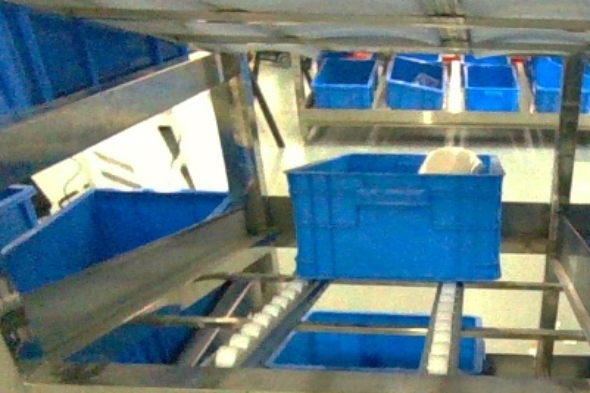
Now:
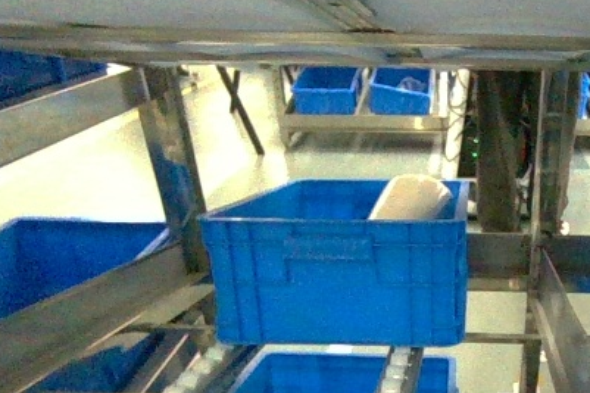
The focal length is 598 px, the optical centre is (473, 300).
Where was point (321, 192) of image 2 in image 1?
[367, 164]
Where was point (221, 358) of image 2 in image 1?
[300, 289]
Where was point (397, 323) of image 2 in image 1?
[447, 260]
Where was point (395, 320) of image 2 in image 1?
[444, 258]
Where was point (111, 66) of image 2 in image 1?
[194, 52]
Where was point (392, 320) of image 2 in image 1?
[442, 258]
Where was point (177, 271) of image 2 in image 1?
[240, 233]
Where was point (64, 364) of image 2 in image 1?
[168, 295]
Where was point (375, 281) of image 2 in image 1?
[429, 225]
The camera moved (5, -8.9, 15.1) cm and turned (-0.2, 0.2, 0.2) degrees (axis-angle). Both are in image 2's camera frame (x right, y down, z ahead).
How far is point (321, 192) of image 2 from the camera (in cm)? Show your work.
Match in image 1: (367, 164)
Lens distortion: small
Corrected for the turn = (367, 164) rotated by (0.2, -0.2, -0.2) degrees = (364, 162)
Shift in x = 364 - 321 = 43 px
Pixels from centre = 364 - 473 = -109 px
Depth = (focal length * move right - pixels from centre * move ahead) / shift = (598 * 5 - (-109) * 15.1) / 43 = (2990 - (-1645.9)) / 43 = 4635.9 / 43 = 107.8 cm
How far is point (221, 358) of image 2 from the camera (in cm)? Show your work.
Match in image 1: (300, 289)
Lens distortion: small
Corrected for the turn = (300, 289) rotated by (0.2, -0.2, -0.2) degrees = (298, 288)
Shift in x = 298 - 221 = 77 px
Pixels from centre = 298 - 473 = -175 px
Depth = (focal length * move right - pixels from centre * move ahead) / shift = (598 * 5 - (-175) * 15.1) / 77 = (2990 - (-2642.5)) / 77 = 5632.5 / 77 = 73.1 cm
